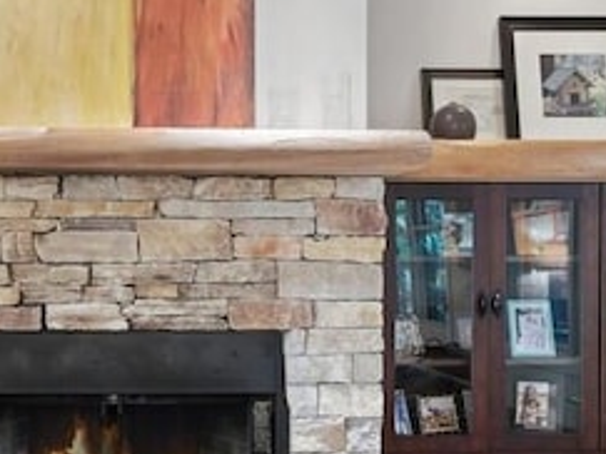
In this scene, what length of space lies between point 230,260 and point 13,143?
32.6 inches

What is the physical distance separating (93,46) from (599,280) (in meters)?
1.96

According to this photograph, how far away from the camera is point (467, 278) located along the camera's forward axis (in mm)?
4418

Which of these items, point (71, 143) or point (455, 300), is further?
point (455, 300)

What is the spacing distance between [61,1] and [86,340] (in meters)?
1.16

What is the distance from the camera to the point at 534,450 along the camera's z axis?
14.4ft

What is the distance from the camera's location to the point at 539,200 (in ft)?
14.6

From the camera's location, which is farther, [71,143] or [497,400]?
[497,400]

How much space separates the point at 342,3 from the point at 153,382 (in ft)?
4.79

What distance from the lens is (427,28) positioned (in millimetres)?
4919

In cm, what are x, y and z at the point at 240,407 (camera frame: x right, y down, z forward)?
(-21, 62, 413)

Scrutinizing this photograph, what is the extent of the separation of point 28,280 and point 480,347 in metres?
1.61

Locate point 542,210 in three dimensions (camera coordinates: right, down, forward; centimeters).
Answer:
(83, -5, 445)

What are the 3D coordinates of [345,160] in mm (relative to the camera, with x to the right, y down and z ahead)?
(129, -210, 3919)

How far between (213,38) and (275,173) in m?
0.58

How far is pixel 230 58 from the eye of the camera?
13.7 feet

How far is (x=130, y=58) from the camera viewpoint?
13.5ft

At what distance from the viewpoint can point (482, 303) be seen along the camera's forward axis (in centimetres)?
440

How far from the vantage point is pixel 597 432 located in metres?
4.42

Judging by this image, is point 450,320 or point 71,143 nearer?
point 71,143

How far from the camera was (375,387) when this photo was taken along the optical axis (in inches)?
163
